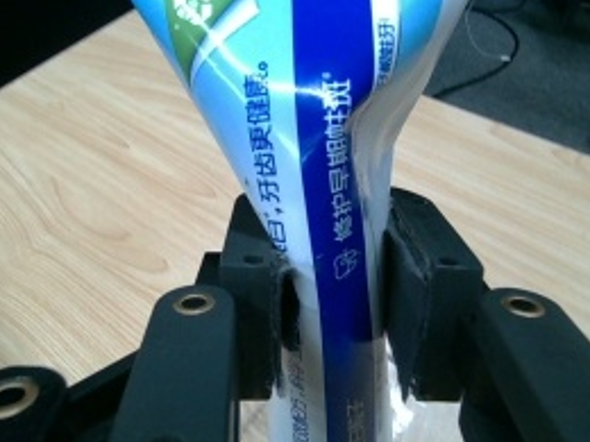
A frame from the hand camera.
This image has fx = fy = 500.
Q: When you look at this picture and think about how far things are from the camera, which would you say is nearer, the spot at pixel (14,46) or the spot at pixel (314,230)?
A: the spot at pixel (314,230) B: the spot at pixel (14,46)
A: A: the spot at pixel (314,230)
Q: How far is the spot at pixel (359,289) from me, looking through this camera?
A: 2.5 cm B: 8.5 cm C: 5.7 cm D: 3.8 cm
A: B: 8.5 cm
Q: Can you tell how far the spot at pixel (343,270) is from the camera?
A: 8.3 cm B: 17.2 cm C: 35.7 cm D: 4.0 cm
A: A: 8.3 cm
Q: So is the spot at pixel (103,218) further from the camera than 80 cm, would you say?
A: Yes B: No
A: B: No
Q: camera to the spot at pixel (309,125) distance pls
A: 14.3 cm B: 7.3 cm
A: B: 7.3 cm
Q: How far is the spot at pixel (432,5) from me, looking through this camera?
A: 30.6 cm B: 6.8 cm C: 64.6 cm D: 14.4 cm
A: B: 6.8 cm
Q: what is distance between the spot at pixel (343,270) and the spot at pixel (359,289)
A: 0.5 cm.
